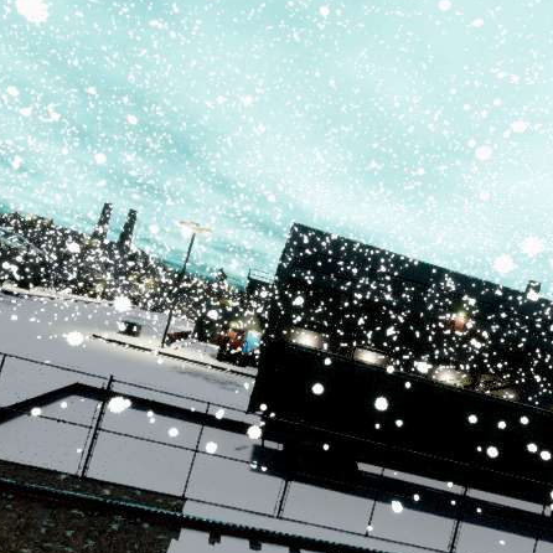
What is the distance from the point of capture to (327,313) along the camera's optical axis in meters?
41.5

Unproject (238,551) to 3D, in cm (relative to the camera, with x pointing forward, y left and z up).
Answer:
(645, 64, -476)

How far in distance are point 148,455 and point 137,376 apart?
964 cm

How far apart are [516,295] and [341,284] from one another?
2014 centimetres

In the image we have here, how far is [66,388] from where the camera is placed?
46.7 ft

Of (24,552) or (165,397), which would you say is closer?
(24,552)

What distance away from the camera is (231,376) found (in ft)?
90.9

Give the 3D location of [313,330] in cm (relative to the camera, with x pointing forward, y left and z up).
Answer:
(3979, -384, -577)

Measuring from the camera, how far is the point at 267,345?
13.6 metres

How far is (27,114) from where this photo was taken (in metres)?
8.52

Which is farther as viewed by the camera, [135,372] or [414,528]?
[135,372]

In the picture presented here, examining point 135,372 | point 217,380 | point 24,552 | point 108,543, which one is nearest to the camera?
point 24,552

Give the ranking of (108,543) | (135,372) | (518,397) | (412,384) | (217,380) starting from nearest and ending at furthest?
(108,543)
(412,384)
(135,372)
(217,380)
(518,397)

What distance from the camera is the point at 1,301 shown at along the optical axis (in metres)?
36.9

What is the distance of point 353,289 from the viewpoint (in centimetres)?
4190

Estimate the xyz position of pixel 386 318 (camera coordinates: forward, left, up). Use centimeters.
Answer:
(3845, -1100, -438)

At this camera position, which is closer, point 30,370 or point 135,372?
point 30,370

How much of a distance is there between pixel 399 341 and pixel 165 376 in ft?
91.0

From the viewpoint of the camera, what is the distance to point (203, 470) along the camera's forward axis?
10734 millimetres

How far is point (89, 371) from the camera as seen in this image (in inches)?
681

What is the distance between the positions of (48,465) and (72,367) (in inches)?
379

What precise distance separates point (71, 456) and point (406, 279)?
3840cm

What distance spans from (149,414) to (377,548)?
6132 mm
